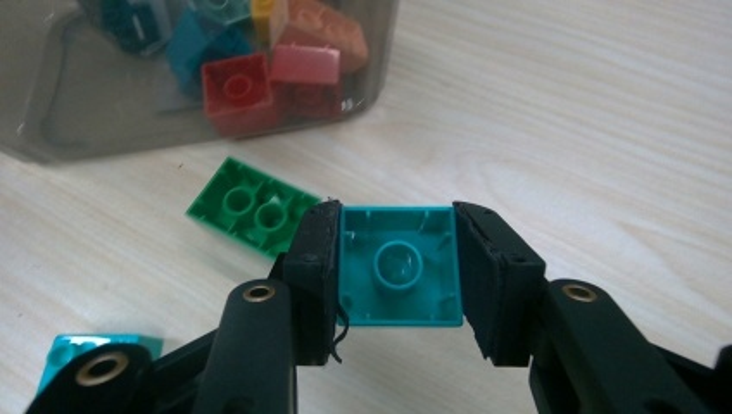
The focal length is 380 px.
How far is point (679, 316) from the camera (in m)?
0.158
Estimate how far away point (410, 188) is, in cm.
18.5
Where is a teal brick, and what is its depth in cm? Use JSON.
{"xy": [399, 276], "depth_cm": 9.5}
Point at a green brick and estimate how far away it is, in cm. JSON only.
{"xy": [249, 207], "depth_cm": 15.6}
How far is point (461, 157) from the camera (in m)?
0.192
